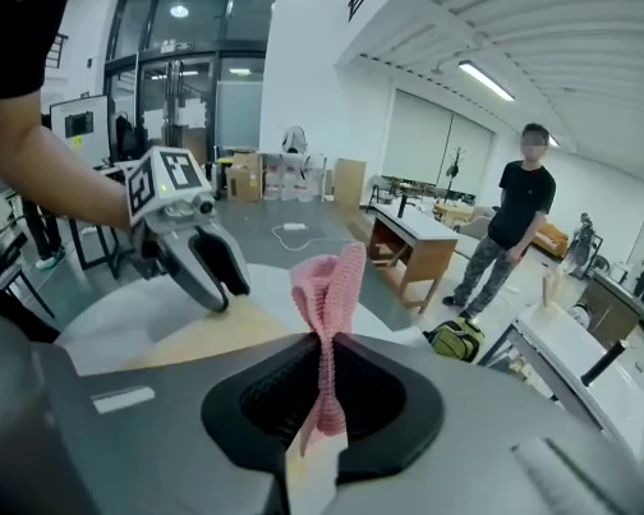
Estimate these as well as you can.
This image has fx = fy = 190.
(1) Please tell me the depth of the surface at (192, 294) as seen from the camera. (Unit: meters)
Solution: about 0.183 meters
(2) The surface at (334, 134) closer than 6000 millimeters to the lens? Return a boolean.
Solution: true
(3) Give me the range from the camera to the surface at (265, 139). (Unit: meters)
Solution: about 2.991 meters
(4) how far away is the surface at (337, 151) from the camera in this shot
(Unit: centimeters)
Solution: about 337.3 centimeters
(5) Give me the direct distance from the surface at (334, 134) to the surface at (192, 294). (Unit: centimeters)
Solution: about 382.6 centimeters
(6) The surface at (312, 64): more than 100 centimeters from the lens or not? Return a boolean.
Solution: true
